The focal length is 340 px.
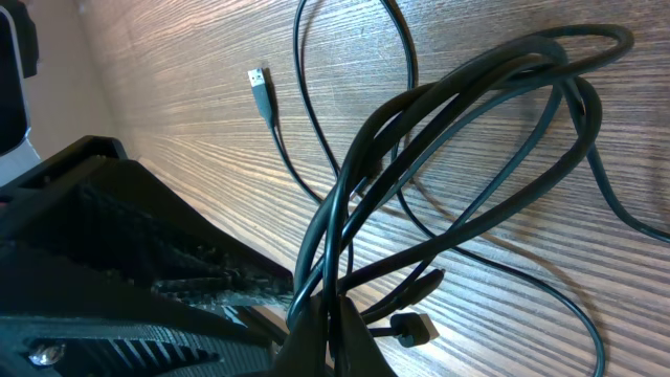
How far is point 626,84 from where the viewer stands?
4.99 inches

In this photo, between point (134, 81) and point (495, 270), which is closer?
point (495, 270)

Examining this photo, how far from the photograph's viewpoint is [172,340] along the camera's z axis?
91 millimetres

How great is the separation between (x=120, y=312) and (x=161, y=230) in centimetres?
3.2

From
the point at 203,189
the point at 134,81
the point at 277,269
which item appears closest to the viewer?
the point at 277,269

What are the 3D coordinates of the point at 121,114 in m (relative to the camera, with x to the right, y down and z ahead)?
(-0.398, -0.138, 0.640)

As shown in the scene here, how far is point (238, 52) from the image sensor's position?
30.1 cm

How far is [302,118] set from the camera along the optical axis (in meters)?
0.267

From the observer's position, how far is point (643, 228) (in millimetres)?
136

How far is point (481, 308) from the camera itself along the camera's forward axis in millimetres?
204

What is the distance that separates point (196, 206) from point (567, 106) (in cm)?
47.4

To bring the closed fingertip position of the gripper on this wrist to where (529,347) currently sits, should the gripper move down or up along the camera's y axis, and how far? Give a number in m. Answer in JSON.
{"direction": "down", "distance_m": 0.055}

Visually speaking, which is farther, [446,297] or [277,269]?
[446,297]

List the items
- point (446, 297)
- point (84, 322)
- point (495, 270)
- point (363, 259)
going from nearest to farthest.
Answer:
point (84, 322)
point (495, 270)
point (446, 297)
point (363, 259)

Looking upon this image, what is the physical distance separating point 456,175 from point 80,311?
0.172 m

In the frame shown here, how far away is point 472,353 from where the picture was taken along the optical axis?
0.720 ft

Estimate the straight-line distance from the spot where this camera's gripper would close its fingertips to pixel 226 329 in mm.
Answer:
29

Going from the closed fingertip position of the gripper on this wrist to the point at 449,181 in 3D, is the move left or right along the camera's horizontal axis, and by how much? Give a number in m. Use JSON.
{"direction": "right", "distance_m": 0.067}

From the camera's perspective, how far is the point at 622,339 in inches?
6.09

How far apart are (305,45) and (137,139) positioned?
50.1cm

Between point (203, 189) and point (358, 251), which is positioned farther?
point (203, 189)

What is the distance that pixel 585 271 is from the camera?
15.7 centimetres

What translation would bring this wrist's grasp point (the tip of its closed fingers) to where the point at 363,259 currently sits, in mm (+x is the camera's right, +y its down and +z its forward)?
(25, 21, 172)

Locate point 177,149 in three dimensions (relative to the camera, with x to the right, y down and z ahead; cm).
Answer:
(-22.1, -5.5, 48.4)

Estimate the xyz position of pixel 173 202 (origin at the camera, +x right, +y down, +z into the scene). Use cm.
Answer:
(-5.5, 0.5, 11.8)

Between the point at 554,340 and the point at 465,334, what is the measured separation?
0.054 m

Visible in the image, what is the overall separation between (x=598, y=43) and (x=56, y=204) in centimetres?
19.9
